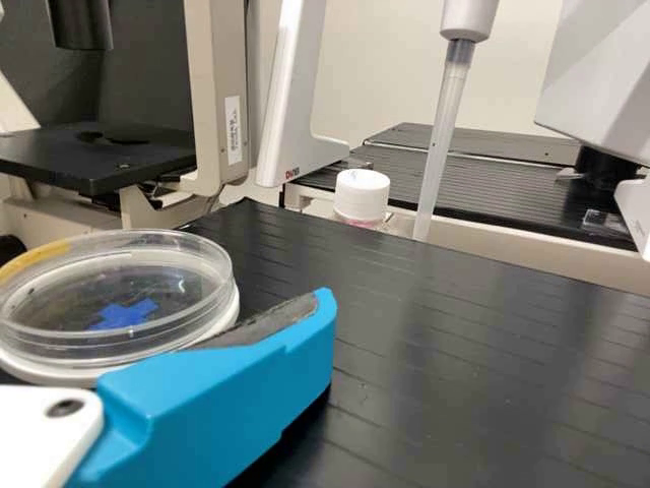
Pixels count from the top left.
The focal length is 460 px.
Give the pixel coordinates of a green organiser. I don't see a green organiser.
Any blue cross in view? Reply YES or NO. YES.
